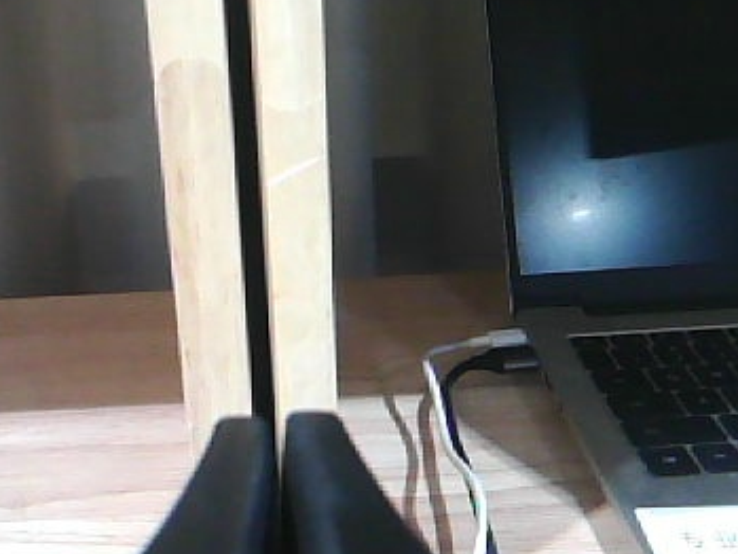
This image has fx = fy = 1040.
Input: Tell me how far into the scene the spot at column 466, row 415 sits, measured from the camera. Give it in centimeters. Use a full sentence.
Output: The camera is separated from the spot at column 466, row 415 by 47.1 centimetres.
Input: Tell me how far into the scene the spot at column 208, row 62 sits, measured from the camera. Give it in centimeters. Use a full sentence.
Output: The camera is separated from the spot at column 208, row 62 by 23.9 centimetres.
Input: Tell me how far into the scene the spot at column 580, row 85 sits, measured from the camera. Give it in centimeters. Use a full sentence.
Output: The camera is separated from the spot at column 580, row 85 by 53.3 centimetres.
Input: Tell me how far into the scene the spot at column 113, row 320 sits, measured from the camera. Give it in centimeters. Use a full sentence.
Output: The camera is separated from the spot at column 113, row 320 by 54.0 centimetres.
